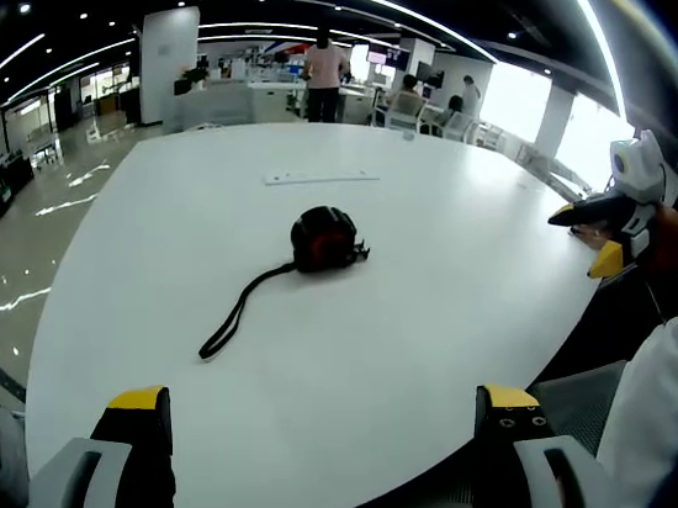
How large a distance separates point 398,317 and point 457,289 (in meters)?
0.130

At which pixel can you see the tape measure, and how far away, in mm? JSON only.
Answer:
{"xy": [326, 237], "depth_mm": 330}

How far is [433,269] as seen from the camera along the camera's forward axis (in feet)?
1.349

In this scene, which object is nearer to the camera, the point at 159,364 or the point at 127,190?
the point at 159,364

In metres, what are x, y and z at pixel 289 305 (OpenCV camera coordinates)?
(-0.062, 0.063, 0.314)

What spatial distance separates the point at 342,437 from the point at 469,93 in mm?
4378

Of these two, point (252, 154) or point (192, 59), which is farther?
point (192, 59)

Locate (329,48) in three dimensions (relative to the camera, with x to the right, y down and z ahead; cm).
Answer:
(-9.2, -240.6, 236.4)

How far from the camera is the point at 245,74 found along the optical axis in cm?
461.7

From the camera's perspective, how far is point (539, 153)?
12.859 feet

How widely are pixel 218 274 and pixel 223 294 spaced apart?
1.43 inches

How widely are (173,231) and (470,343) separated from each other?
0.494 meters

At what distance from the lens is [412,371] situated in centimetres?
26.7

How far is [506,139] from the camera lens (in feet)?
14.942

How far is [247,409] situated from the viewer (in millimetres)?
207

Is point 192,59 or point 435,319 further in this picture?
point 192,59

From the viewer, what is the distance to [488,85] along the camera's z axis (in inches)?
174.77

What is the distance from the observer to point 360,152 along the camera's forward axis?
81.6cm
